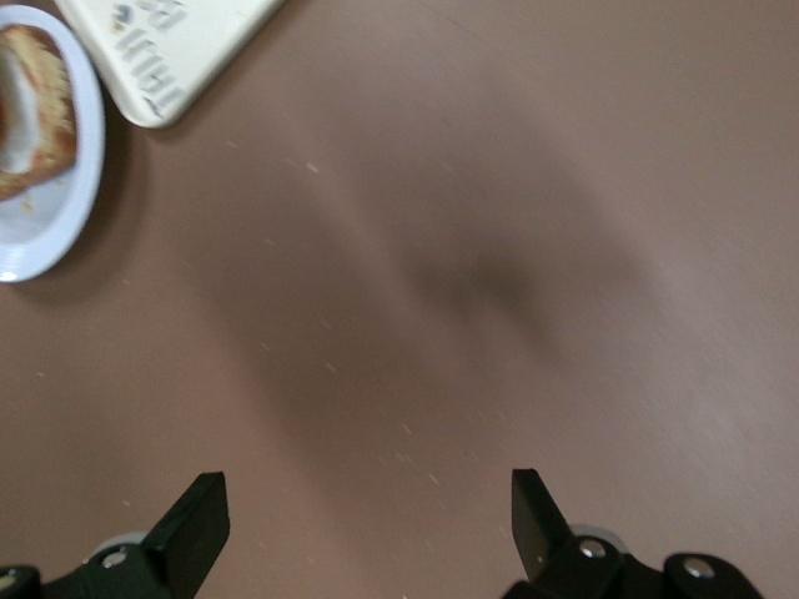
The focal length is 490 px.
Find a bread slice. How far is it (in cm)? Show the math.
Location: (38, 146)
Edge pixels: (38, 29), (38, 182)
Size in the image = 182 - 29 = 153 px
True size ~ 11.5 cm
Depth = focal length * true size / size in the image = 490 * 11.5 / 153 = 36.8 cm
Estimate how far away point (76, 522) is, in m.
0.418
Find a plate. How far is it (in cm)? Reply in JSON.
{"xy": [43, 219], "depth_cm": 40.0}
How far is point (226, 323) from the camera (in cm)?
35.6
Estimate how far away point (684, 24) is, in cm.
24.9
